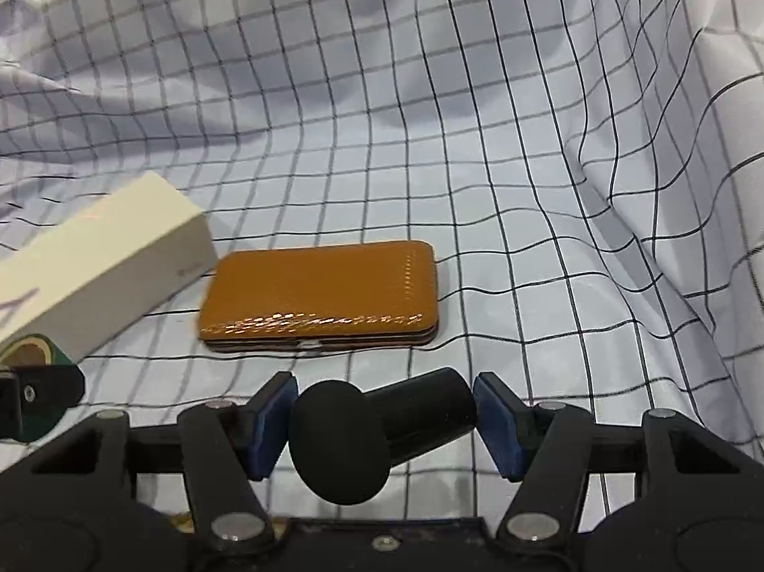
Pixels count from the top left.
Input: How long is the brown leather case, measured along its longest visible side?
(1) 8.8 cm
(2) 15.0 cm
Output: (2)
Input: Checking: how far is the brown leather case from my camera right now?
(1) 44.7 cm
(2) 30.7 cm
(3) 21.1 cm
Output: (2)
